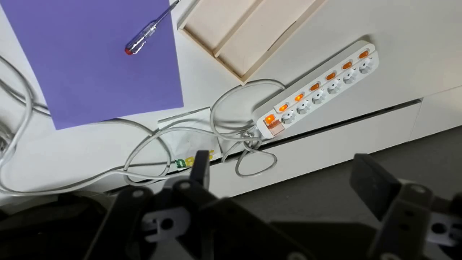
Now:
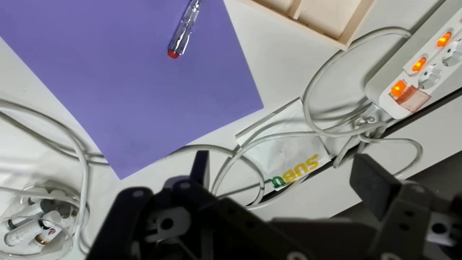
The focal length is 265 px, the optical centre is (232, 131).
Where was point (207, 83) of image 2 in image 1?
[147, 78]
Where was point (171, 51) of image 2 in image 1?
[127, 49]
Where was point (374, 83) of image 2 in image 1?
[257, 111]
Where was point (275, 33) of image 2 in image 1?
[202, 61]
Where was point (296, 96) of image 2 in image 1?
[207, 105]
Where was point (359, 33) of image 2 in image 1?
[253, 77]
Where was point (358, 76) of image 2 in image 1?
[250, 105]
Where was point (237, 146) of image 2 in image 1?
[157, 129]
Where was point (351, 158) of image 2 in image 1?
[235, 159]
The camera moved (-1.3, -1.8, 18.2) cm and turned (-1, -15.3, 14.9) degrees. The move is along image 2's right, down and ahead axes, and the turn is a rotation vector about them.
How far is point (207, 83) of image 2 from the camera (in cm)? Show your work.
Same point in image 1: (147, 78)
Lens distortion: small
Corrected for the turn = (147, 78) rotated by (1, 15.3, -14.9) degrees = (209, 90)
Parallax in y = 90 − 83 = 7 px, too small to triangulate
Estimated depth ≈ 38.6 cm
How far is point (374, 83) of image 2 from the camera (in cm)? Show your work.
Same point in image 1: (257, 111)
Lens distortion: small
Corrected for the turn = (257, 111) rotated by (1, 15.3, -14.9) degrees = (324, 89)
Parallax in x = 324 − 374 = -50 px
Pixels from centre = 324 − 232 = 92 px
Depth = (focal length × move right − pixels from centre × move ahead) / parallax = (265 × (-1.3) − 92 × 18.2) / (-50) = (-344.5 − 1674.4) / (-50) = -2018.9 / (-50) = 40.4 cm
